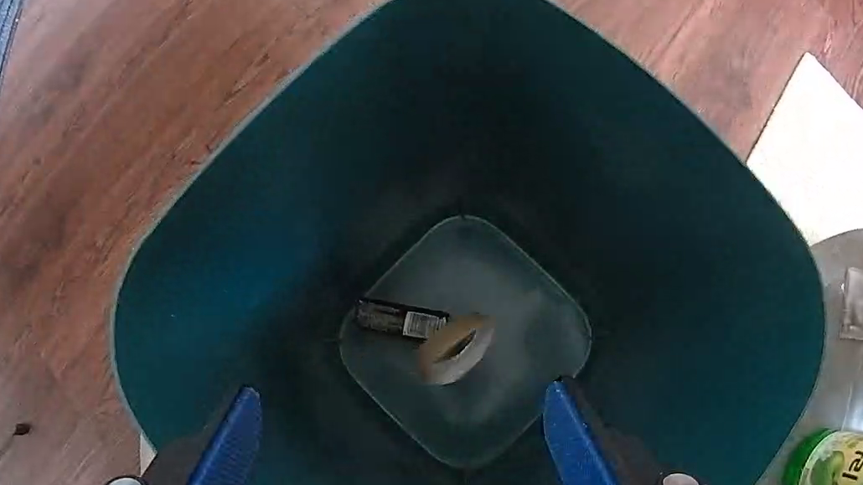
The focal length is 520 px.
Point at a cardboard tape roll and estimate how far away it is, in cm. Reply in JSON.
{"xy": [460, 344], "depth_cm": 36.4}
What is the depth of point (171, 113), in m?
0.511
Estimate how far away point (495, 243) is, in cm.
43.8
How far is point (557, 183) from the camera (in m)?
0.298
